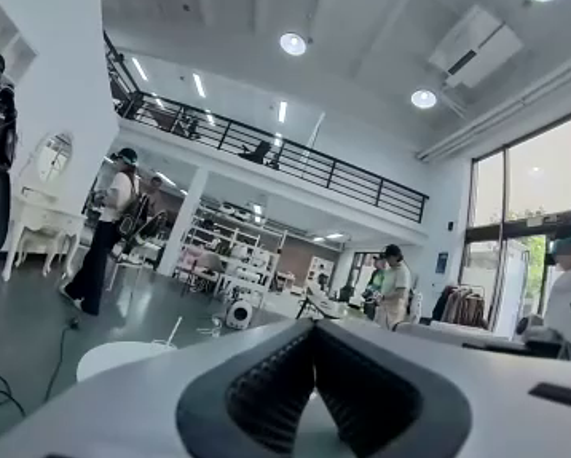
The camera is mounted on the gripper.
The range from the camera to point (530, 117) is 9.6 feet.
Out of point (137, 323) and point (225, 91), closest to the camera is point (137, 323).
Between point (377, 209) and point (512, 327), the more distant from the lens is point (377, 209).
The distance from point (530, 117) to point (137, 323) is 23.1 feet.
